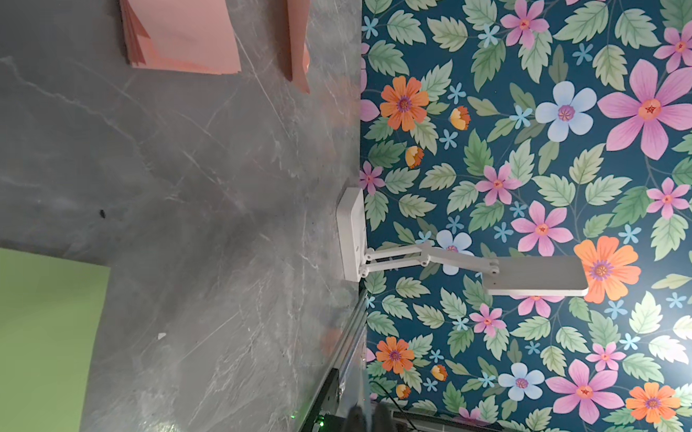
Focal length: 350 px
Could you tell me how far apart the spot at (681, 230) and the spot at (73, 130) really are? 78.3cm
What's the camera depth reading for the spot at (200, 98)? 23.1cm
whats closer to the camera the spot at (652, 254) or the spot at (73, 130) The spot at (73, 130)
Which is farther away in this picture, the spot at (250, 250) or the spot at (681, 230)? The spot at (681, 230)
